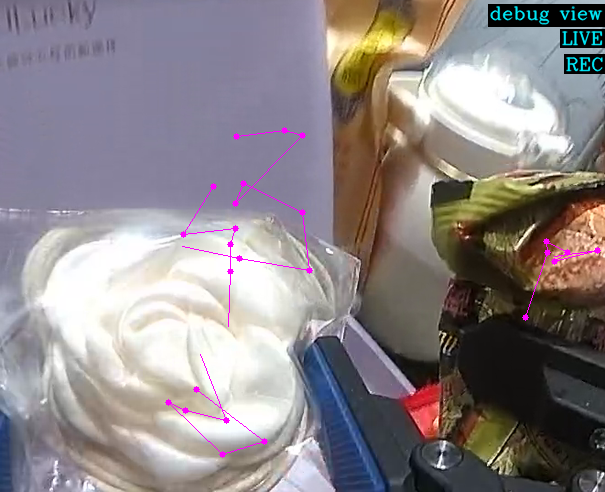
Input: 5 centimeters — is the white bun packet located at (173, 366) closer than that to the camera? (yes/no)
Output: No
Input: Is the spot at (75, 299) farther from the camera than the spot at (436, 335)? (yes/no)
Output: No
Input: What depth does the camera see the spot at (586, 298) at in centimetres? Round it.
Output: 10 centimeters
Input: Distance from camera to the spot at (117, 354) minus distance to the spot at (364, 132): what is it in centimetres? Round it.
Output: -15 centimeters
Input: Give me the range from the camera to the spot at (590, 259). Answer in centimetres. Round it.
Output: 10 centimeters
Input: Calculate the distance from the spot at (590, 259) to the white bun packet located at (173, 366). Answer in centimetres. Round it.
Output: 8 centimeters
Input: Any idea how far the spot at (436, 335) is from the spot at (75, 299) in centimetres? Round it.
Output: 23 centimeters
